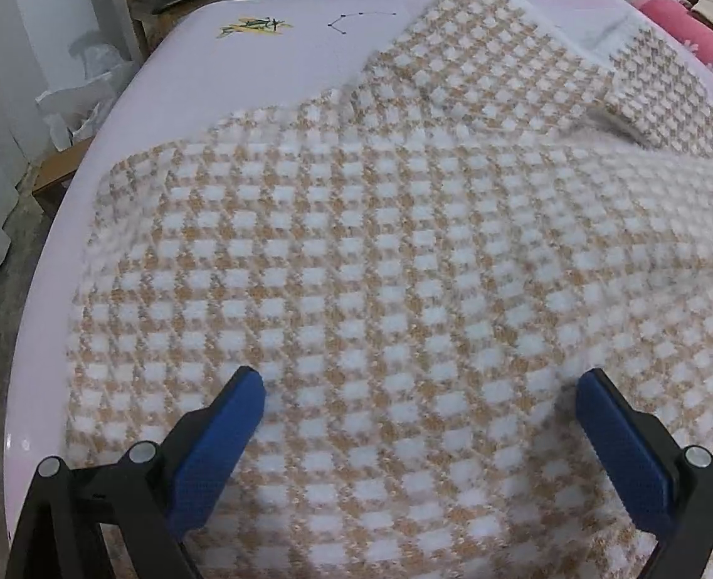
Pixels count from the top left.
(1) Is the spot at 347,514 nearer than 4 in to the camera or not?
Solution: yep
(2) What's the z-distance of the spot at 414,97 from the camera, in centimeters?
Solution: The depth is 16.9 cm.
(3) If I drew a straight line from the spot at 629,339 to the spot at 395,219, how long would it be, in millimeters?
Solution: Close to 84 mm.
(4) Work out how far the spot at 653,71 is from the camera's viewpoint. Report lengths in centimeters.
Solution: The depth is 17.4 cm.
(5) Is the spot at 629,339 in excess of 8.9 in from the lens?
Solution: nope
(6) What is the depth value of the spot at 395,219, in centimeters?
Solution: The spot at 395,219 sits about 12.5 cm away.
